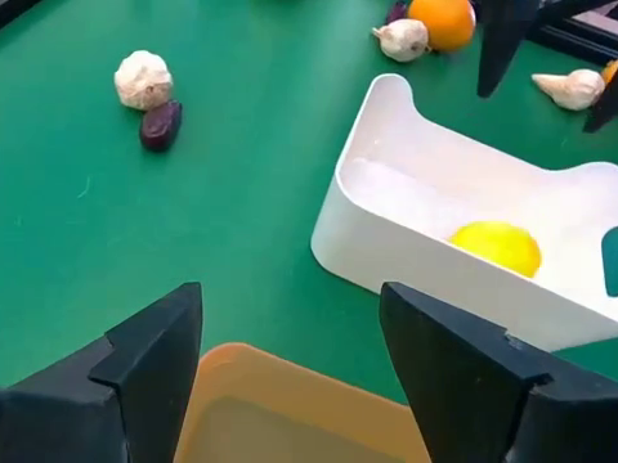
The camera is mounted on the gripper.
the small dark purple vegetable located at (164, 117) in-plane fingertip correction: Left by 8.1 centimeters, up by 3.1 centimeters
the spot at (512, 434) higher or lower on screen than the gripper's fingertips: Lower
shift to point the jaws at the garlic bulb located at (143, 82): Left by 9.7 centimeters, up by 5.7 centimeters
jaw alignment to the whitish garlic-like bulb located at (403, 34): Right by 14.3 centimeters, up by 10.5 centimeters
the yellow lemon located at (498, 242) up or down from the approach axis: Down
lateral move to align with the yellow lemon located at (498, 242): Right by 15.4 centimeters
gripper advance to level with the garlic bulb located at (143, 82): 24.6 centimeters
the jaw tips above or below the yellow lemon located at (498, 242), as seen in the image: Below
